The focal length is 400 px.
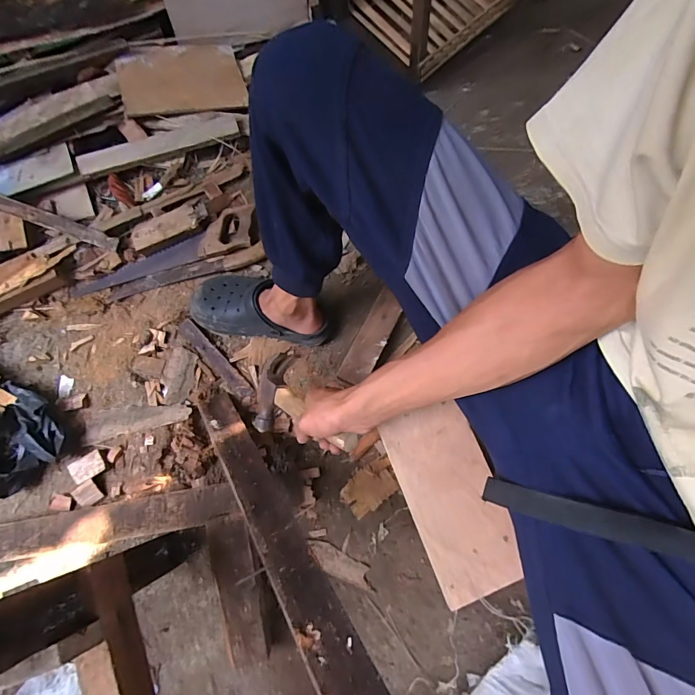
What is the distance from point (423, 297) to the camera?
1.332 feet

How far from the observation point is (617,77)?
0.804 ft

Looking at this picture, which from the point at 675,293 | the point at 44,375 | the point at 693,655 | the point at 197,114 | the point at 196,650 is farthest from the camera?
the point at 197,114

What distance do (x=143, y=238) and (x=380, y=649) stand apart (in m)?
0.876

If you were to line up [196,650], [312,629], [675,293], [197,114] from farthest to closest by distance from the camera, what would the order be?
1. [197,114]
2. [196,650]
3. [312,629]
4. [675,293]

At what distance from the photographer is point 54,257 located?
792mm

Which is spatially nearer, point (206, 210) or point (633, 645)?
point (633, 645)

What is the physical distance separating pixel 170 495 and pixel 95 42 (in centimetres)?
91.1

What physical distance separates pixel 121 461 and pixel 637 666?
30.21 inches

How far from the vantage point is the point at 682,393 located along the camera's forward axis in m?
0.297

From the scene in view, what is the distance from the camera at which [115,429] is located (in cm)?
74.8

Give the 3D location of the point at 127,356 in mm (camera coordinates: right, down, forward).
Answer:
(-431, 17, 790)

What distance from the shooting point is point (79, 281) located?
835 mm

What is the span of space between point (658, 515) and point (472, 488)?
0.194 m

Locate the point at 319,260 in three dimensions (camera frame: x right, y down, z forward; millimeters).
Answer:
(-37, -115, 536)

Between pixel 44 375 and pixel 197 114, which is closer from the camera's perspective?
pixel 44 375

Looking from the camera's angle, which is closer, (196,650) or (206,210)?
(196,650)

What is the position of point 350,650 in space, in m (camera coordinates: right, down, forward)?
(0.003, 0.307, 0.408)

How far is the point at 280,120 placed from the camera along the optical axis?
353 mm

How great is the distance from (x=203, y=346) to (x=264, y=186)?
0.431m

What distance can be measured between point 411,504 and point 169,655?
0.511m

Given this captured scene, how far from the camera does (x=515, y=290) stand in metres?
0.350

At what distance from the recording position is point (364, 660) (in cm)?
40.1
